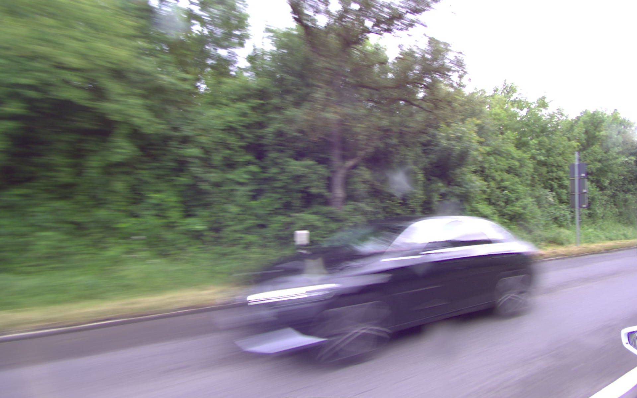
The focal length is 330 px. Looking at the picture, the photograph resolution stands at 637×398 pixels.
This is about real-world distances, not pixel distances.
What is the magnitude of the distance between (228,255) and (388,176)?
7.92 m

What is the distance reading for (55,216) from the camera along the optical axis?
722cm

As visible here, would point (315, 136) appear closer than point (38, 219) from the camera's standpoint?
No

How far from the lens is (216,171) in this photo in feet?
29.3

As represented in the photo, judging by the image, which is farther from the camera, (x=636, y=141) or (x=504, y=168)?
(x=636, y=141)

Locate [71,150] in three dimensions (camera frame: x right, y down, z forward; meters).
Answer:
(-6.18, -1.21, 8.10)

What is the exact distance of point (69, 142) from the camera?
7672 mm

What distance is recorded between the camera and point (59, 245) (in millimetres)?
6887

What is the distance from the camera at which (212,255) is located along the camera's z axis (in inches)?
326

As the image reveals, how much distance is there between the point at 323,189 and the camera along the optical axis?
979cm

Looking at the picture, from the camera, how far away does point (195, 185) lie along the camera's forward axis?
29.5 ft

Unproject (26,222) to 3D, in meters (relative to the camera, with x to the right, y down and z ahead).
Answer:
(-6.24, 0.43, 6.92)

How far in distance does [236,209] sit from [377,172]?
6.67 metres

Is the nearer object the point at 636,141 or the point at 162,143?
the point at 162,143

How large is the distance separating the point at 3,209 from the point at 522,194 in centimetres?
2051

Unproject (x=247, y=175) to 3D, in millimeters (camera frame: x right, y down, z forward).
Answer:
(-2141, -709, 9506)

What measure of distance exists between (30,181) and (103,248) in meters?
2.34

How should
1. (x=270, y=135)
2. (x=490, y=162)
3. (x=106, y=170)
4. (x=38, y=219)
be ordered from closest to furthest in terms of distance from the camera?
(x=38, y=219)
(x=106, y=170)
(x=270, y=135)
(x=490, y=162)

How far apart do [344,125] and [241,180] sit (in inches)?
135

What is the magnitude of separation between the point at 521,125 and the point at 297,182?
59.1ft

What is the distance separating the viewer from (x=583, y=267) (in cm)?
865

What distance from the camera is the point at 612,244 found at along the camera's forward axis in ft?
44.5

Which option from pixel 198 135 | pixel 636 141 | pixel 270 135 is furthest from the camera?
pixel 636 141
